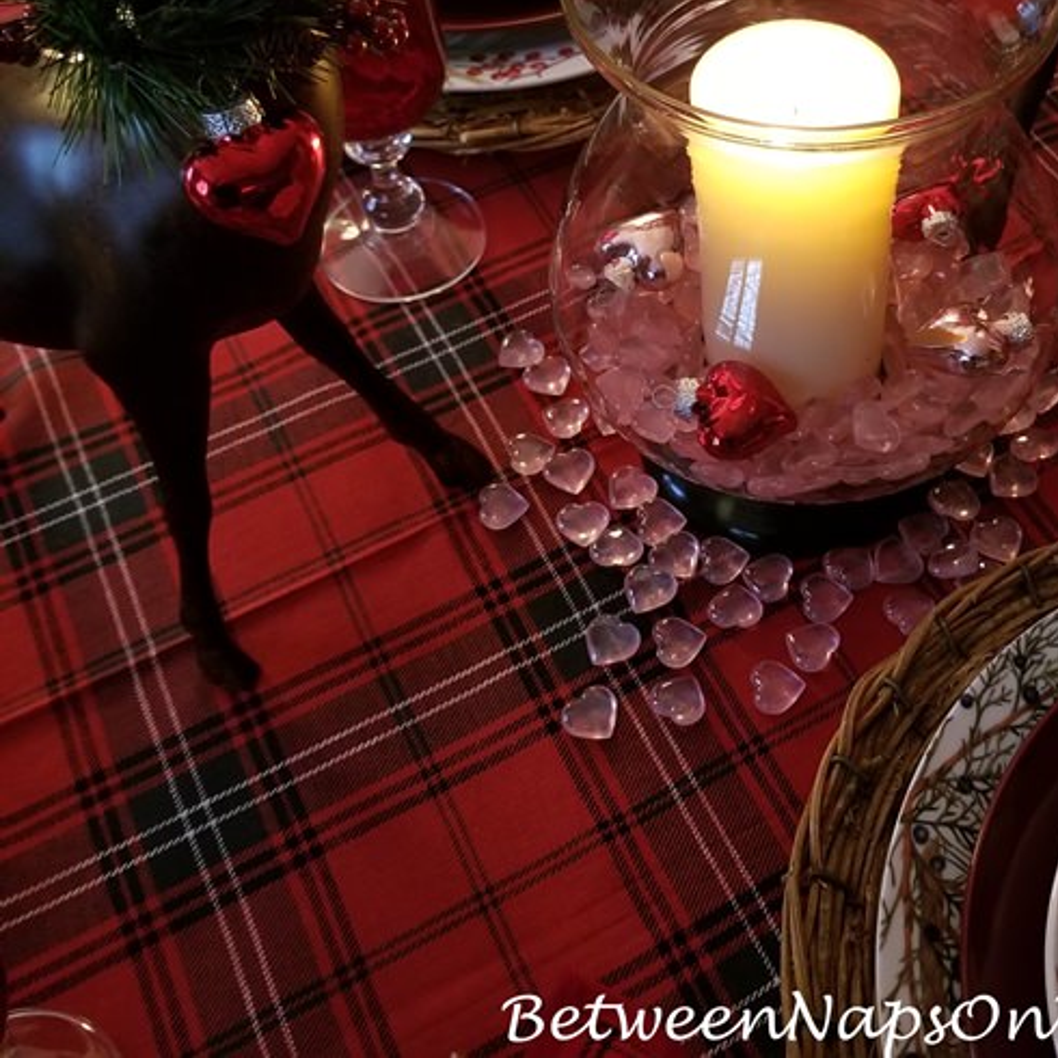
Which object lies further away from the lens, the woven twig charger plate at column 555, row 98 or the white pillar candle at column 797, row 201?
the woven twig charger plate
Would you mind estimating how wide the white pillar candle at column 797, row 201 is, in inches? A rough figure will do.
approx. 3 in
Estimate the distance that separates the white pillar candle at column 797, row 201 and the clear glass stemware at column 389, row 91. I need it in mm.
approx. 197 mm
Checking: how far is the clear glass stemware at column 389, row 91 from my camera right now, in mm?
approx. 903 mm
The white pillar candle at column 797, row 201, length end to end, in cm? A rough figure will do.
approx. 15 cm
